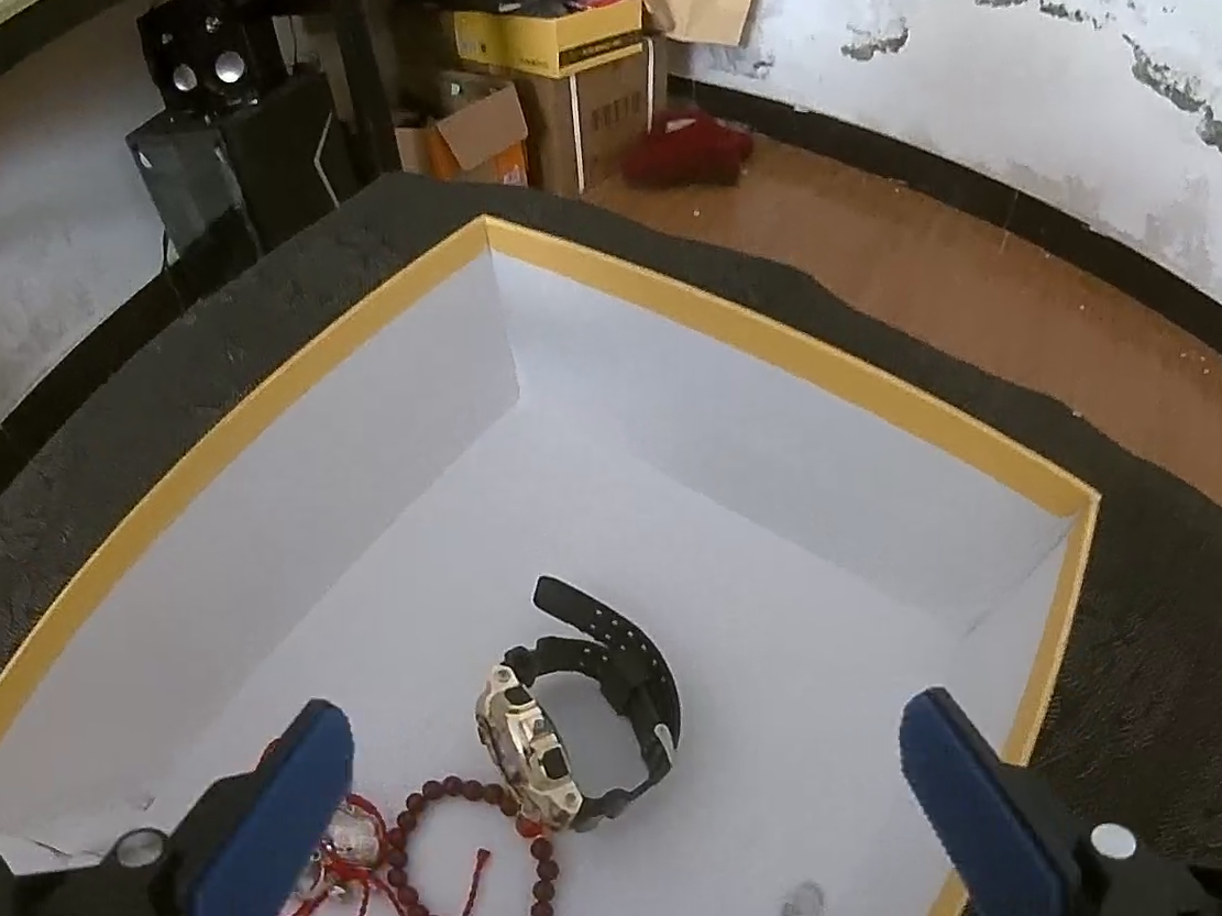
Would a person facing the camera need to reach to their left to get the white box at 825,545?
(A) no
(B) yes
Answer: B
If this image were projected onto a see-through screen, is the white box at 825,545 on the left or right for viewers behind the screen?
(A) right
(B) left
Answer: B
